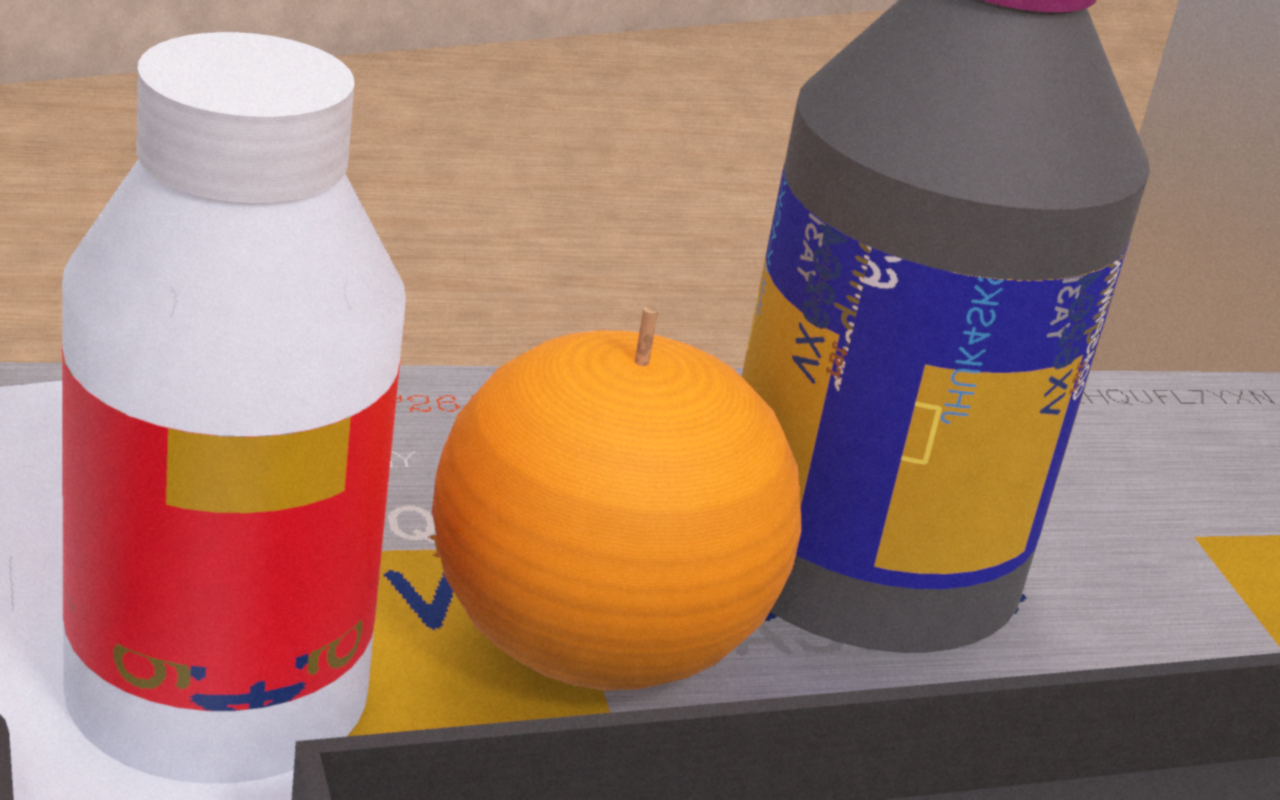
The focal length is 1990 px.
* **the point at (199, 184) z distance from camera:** 10.8 inches
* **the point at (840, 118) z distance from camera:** 13.3 inches
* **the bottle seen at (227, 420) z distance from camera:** 11.1 inches
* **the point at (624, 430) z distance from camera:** 12.6 inches
